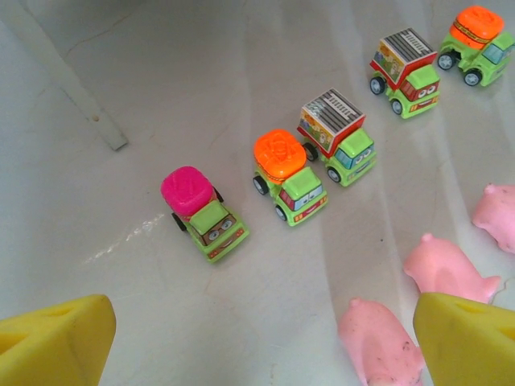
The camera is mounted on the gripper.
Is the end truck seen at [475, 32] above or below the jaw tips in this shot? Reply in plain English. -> In the shot, the end truck seen at [475, 32] is above the jaw tips.
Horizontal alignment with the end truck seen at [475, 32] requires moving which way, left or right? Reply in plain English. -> Right, I think.
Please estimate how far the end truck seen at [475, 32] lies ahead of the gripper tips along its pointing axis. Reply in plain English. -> Around 175 mm forward.
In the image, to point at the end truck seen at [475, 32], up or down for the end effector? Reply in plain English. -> Go up to aim at the end truck seen at [475, 32].
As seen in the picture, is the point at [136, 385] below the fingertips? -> Yes.
